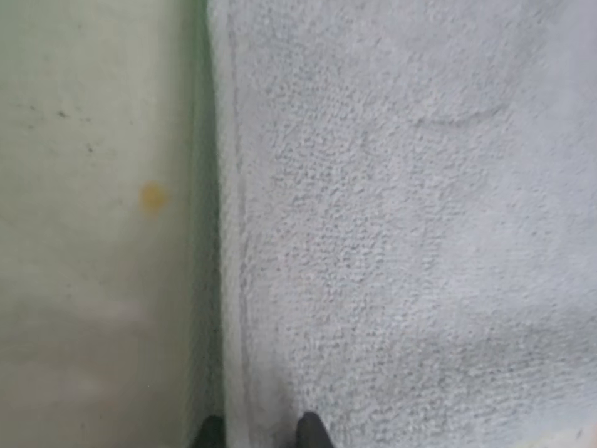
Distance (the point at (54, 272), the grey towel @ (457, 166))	10.6 cm
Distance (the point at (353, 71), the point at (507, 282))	8.2 cm
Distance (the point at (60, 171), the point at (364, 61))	7.6 cm
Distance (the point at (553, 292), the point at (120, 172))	14.8 cm
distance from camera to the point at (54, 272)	8.7 cm
